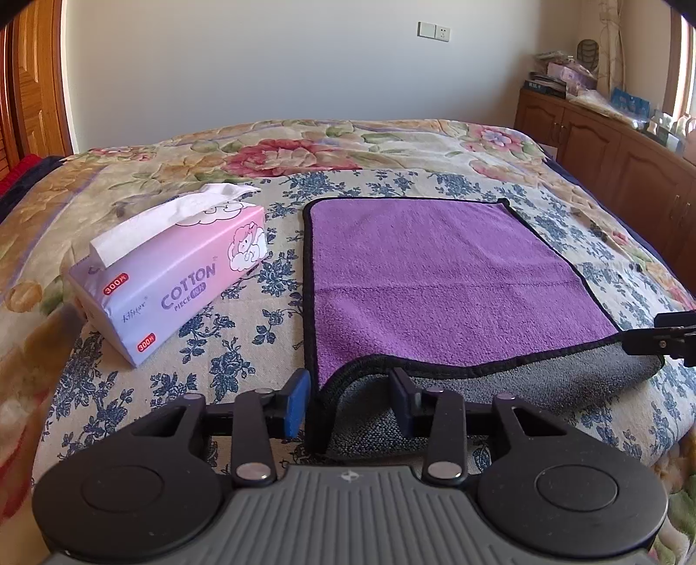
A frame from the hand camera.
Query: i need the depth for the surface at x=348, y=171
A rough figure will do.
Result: Approximately 45 centimeters.
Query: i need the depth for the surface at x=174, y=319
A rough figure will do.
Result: Approximately 19 centimeters.
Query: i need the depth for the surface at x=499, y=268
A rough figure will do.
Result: Approximately 28 centimeters.
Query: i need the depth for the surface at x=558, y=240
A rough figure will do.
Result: Approximately 35 centimeters.
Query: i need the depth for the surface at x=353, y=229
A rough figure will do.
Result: Approximately 32 centimeters.
